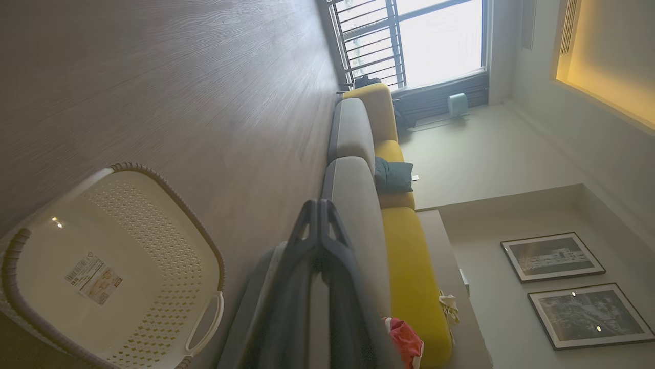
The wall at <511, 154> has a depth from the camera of 2.63 metres.
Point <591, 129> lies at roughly 2.14 metres from the camera.
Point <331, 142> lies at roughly 2.14 metres from the camera.
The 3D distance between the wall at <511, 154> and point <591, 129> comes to 0.66 metres.
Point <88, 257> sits 0.39 metres from the camera.
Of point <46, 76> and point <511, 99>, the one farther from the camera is point <511, 99>.
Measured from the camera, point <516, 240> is 2.20 metres away.
